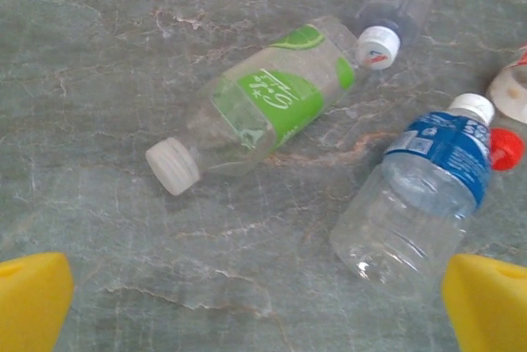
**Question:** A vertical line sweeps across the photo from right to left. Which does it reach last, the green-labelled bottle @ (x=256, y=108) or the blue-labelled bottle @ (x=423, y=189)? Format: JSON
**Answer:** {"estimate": "the green-labelled bottle"}

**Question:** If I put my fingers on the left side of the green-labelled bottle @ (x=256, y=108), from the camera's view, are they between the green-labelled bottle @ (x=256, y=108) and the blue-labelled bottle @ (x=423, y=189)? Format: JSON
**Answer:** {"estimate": "no"}

